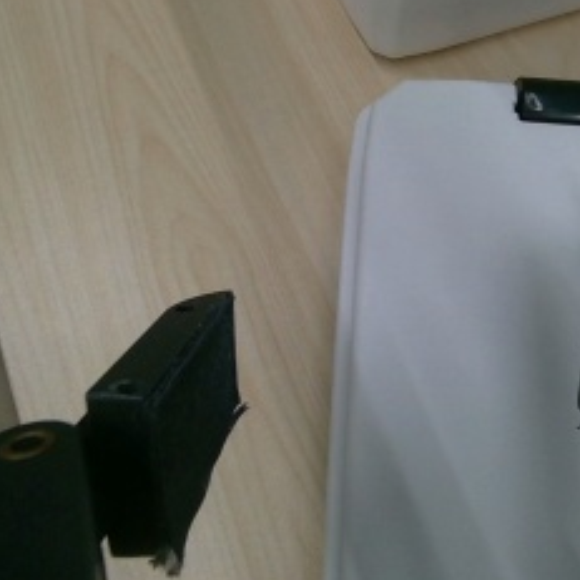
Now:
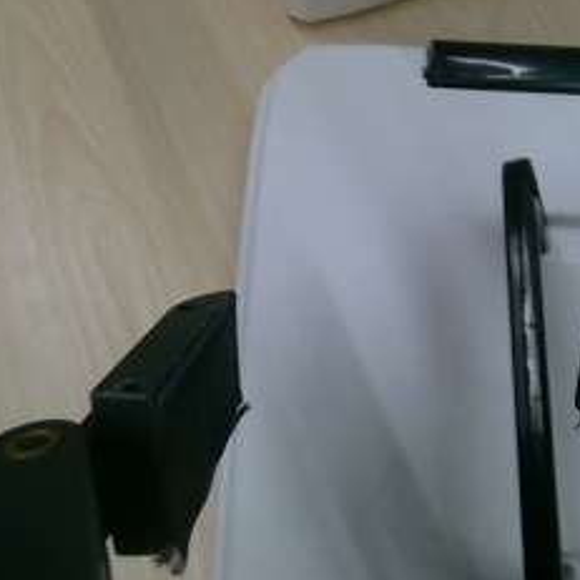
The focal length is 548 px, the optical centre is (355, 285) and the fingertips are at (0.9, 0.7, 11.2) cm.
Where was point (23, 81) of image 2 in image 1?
[122, 109]
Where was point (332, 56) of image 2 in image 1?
[427, 90]
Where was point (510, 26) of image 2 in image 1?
out of view
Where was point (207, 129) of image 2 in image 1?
[297, 156]
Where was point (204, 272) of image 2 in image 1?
[299, 293]
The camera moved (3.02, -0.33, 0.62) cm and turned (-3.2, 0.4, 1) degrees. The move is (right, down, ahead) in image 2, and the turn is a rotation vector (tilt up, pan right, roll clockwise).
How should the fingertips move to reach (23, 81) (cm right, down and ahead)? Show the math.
Match in image 1: (122, 109)
Lens distortion: small
Without the rotation = (122, 109) rotated by (3.2, -0.4, -1) degrees = (109, 78)
Parallax in x = 109 − 23 = 86 px
Pixels from centre = 109 − 355 = -246 px
Depth = (focal length × move right − pixels from centre × move ahead) / parallax = (548 × 3.02 − (-246) × 0.62) / 86 = (1654.96 − (-152.52)) / 86 = 1807.48 / 86 = 21.0 cm
Right of the camera ≈ -12.9 cm
Down from the camera ≈ -7.9 cm
Offset = (right, down, depth) − fingertips = (-12.9, -7.9, 21.0) − (0.9, 0.7, 11.2) = (-13.8, -8.6, 9.8) cm
Between the fingers? no
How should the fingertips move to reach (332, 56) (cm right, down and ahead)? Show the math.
Match in image 1: (427, 90)
Lens distortion: small
Without the rotation = (427, 90) rotated by (3.2, -0.4, -1) degrees = (421, 54)
Parallax in x = 421 − 332 = 89 px
Pixels from centre = 421 − 355 = 66 px
Depth = (focal length × move right − pixels from centre × move ahead) / parallax = (548 × 3.02 − 66 × 0.62) / 89 = (1654.96 − 40.92) / 89 = 1614.04 / 89 = 18.1 cm
Right of the camera = (x − centre x) × depth / focal length = (332 − 355) × 18.1 / 548 = -0.8 cm
Down from the camera = (y − centre y) × depth / focal length = (56 − 285) × 18.1 / 548 = -7.6 cm
Offset = (right, down, depth) − fingertips = (-0.8, -7.6, 18.1) − (0.9, 0.7, 11.2) = (-1.7, -8.3, 6.9) cm
Between the fingers? no
